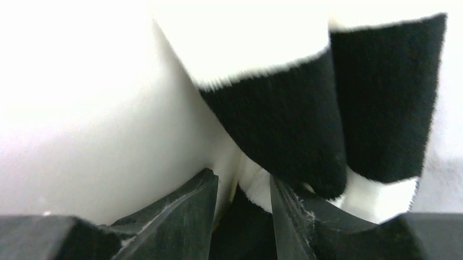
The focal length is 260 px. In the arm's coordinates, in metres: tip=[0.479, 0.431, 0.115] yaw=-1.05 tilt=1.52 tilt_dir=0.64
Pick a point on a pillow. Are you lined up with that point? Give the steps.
Pillow: pixel (89, 118)
Going straight down, the gripper lands at: (242, 172)
Offset right in the image ≈ 0.052 m (measured in the arm's xy plane; from this camera angle, the point appears left of the landing spot)
Offset up in the image ≈ -0.018 m (measured in the arm's xy plane; from this camera angle, the point appears above the landing spot)
Image right, in the arm's axes = (cos(yaw), sin(yaw)) = (cos(-1.05), sin(-1.05)) = (0.498, -0.867)
Image up, in the arm's axes = (-sin(yaw), cos(yaw)) = (0.867, 0.498)
Move = offset right · image right + offset up · image up = 0.052 · (0.498, -0.867) + (-0.018) · (0.867, 0.498) = (0.010, -0.054) m
Target = tip + move = (0.479, 0.431) + (0.010, -0.054) = (0.489, 0.377) m
Length of the move = √(0.010² + (-0.054)²) = 0.055 m
Lined up (within 0.02 m)? 0.055 ≥ 0.02, so no
